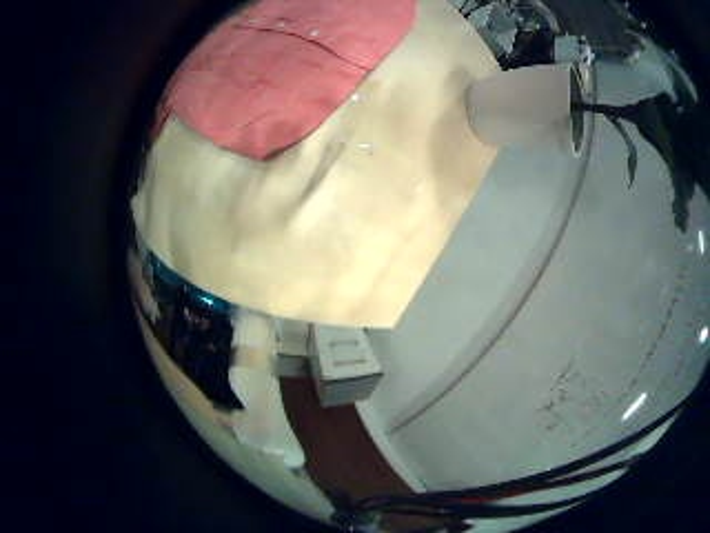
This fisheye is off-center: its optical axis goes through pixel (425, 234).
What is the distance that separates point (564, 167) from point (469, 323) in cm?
89.3

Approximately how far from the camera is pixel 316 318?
28.8 cm

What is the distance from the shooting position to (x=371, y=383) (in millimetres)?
848

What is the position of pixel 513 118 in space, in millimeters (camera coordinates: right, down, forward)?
(153, -202, 232)

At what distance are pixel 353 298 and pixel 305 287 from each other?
0.105m

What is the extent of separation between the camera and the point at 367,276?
32.3 centimetres

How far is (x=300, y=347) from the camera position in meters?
1.080

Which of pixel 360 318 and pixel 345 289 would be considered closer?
pixel 345 289

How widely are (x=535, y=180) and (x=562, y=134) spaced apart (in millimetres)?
629

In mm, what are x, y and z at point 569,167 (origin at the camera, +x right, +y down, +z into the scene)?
(691, -324, 608)

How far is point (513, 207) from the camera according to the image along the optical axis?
75.8 cm

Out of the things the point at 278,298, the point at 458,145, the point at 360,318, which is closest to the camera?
the point at 278,298

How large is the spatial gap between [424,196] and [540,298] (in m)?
0.625

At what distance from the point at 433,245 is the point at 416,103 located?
0.298 meters

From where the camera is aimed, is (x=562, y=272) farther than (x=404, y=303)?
Yes

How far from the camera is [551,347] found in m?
0.472

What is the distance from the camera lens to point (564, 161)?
628 mm

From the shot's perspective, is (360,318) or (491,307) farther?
(491,307)

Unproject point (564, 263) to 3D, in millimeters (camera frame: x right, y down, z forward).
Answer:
(562, 115, 546)

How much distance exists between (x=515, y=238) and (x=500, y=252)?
0.096m

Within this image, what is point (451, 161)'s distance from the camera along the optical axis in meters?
0.330

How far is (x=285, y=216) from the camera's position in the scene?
20.1 cm

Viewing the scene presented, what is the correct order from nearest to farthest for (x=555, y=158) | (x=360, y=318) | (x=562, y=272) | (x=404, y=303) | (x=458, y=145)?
1. (x=458, y=145)
2. (x=360, y=318)
3. (x=404, y=303)
4. (x=562, y=272)
5. (x=555, y=158)
